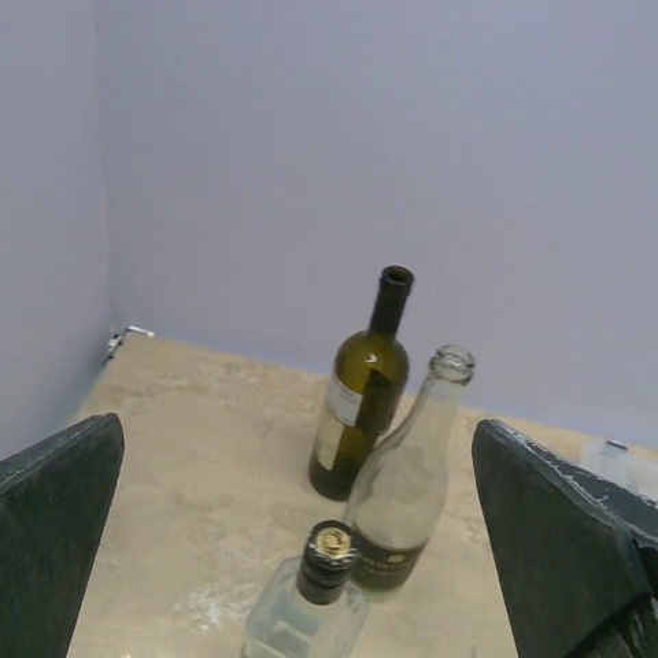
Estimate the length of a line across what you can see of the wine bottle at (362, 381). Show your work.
Physical size: about 6.9 cm
Edges: (332, 373), (401, 392)
Size in the image = sqrt((401 - 332)^2 + (392 - 373)^2) = 72 px
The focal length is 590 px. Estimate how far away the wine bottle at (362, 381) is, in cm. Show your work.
Distance from the camera = focal length * physical size / size in the image = 590 * 6.9 / 72 = 56.5 cm
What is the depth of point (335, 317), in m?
0.78
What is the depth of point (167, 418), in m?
0.72
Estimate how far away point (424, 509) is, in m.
0.50
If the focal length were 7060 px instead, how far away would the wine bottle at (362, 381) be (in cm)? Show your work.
Distance from the camera = focal length * physical size / size in the image = 7060 * 6.9 / 72 = 676.6 cm
